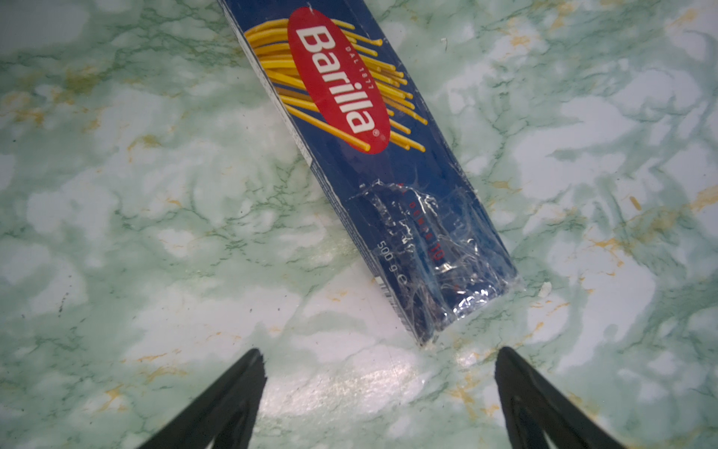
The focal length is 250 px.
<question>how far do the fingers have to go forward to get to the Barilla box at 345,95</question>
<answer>7.6 cm.</answer>
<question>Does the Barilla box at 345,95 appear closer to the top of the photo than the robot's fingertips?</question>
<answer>Yes.</answer>
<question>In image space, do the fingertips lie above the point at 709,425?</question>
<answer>Yes.</answer>
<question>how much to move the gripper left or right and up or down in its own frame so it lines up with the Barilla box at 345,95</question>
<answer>1.5 cm left, 8.2 cm up.</answer>
